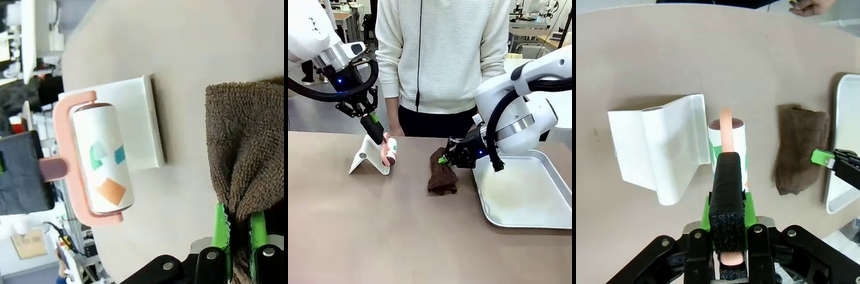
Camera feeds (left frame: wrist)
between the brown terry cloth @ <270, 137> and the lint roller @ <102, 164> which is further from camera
lint roller
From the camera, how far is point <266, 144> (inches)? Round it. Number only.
5
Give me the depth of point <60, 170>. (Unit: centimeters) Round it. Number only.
28
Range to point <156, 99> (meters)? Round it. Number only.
0.32
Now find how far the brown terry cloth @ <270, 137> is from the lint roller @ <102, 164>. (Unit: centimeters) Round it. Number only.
17
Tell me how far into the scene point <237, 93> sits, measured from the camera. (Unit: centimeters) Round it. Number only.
13
